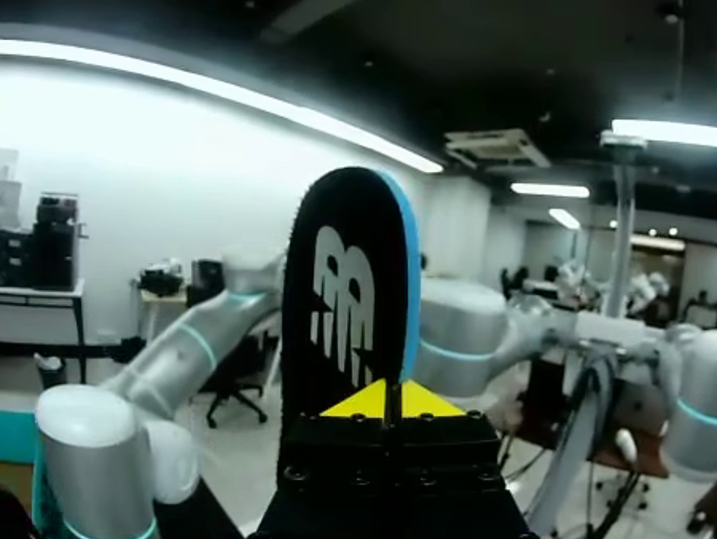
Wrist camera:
Question: Which of these two is further from the camera: the surface at 249,404, the surface at 669,313?
Answer: the surface at 669,313

Question: How do the surface at 258,474 and the surface at 615,426 compare, which is closer to the camera?
Answer: the surface at 615,426

Question: is the surface at 496,255 behind the surface at 134,305 depth-wise
Answer: yep

Question: How far from the surface at 615,426 is the surface at 134,305?
Answer: ~3.43 m

Question: Distance of the surface at 415,155 from camera < 2.9 m?
Answer: nope

Question: how far away is the surface at 669,313 from the surface at 249,404
Answer: ~7.12 m

